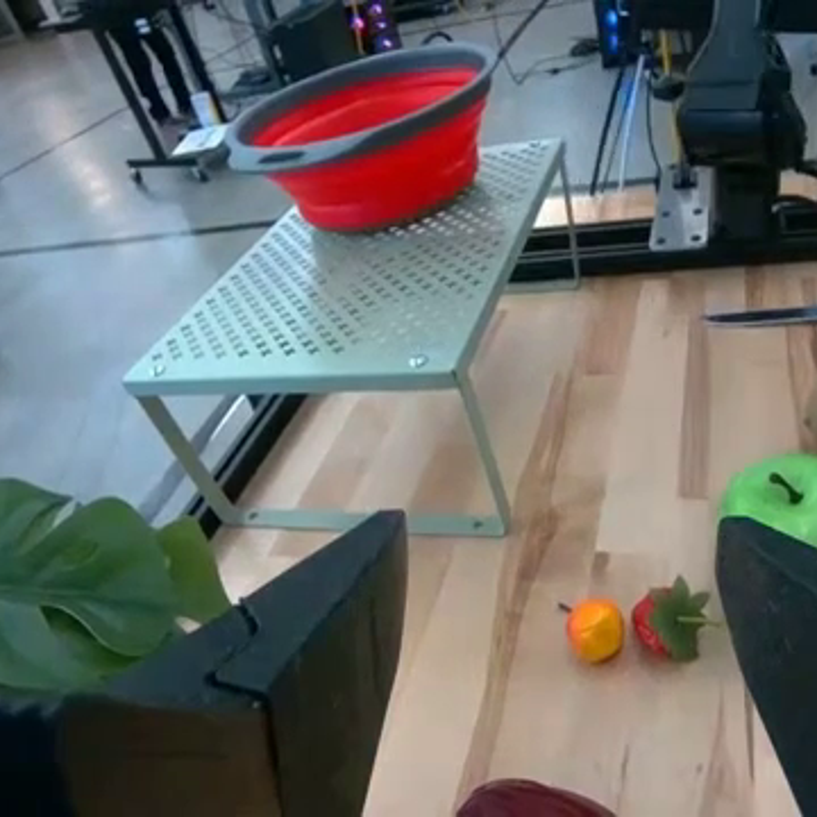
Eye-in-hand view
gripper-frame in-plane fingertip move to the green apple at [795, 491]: 134 mm to the right and 100 mm down.
